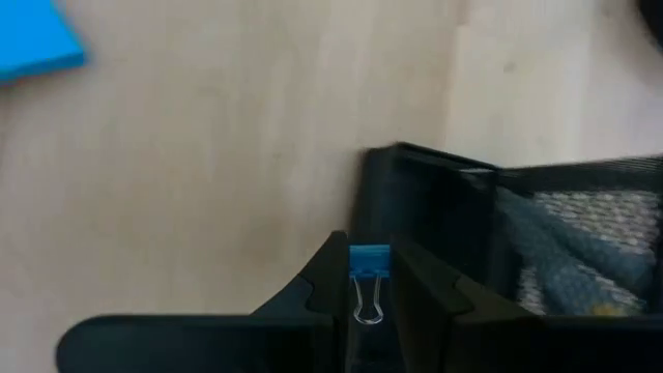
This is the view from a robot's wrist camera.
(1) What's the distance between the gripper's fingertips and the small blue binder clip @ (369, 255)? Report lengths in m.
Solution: 0.011 m.
